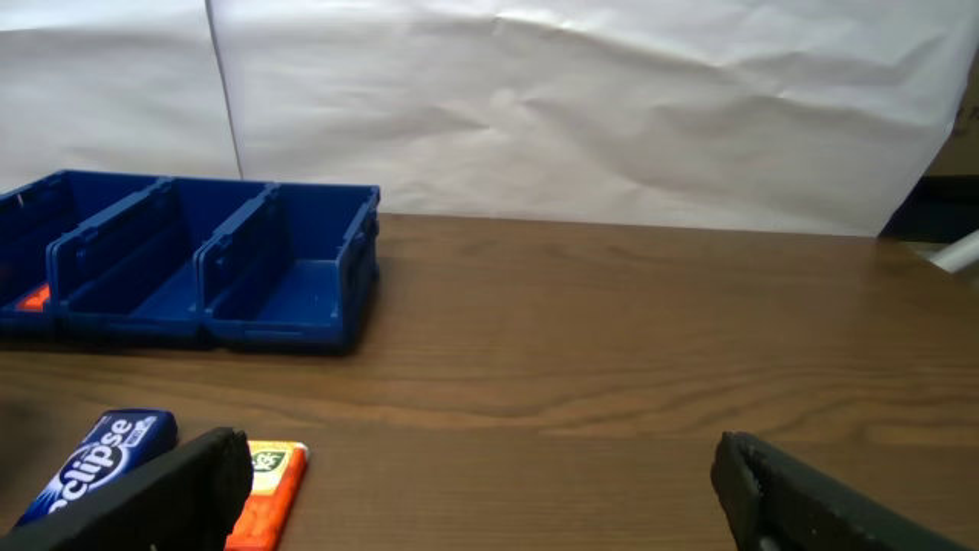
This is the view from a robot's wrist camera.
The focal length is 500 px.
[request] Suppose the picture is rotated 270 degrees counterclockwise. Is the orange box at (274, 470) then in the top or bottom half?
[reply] Top
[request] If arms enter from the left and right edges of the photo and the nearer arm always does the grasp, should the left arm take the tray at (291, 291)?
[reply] Yes
